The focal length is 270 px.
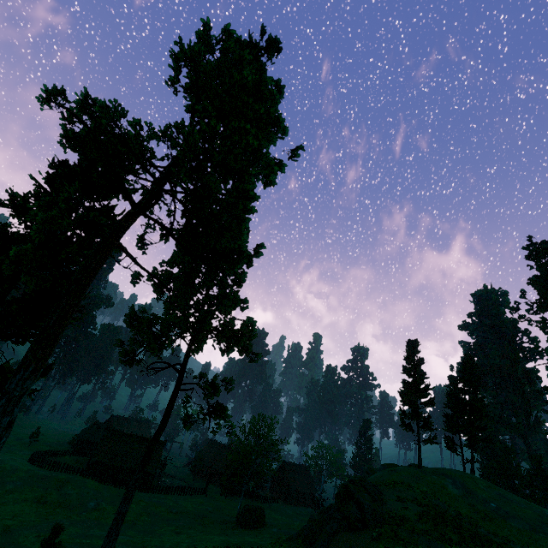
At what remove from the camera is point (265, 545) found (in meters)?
28.8

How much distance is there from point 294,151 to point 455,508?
36.8m

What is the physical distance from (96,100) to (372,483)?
43.1 meters

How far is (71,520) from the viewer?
31250 mm

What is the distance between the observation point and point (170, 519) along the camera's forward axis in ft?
125

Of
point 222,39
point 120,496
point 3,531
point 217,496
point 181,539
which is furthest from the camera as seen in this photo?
point 217,496

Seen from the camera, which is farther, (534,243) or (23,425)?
(23,425)

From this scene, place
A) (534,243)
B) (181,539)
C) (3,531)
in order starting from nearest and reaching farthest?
(3,531) < (181,539) < (534,243)

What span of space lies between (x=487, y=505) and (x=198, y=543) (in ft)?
101

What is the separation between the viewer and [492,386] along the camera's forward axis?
72.4 m

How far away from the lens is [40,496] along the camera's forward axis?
3412 centimetres

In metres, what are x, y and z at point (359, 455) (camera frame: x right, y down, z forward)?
(24.19, 51.67, 77.81)

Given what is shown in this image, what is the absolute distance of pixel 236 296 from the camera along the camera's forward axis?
21844 mm

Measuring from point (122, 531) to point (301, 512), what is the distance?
45.0 m

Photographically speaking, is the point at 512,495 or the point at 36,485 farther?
the point at 36,485

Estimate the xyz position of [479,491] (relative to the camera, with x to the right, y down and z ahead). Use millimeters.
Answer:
(22757, 24182, 30406)

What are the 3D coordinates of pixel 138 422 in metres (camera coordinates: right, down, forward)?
(-38.17, 41.78, 77.06)

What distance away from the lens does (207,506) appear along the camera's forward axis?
45.9 meters

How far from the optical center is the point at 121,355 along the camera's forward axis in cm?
1902

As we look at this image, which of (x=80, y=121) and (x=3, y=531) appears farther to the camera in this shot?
(x=3, y=531)

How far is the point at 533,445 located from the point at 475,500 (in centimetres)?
7544

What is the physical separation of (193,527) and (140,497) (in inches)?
504

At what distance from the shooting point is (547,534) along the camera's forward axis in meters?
25.6
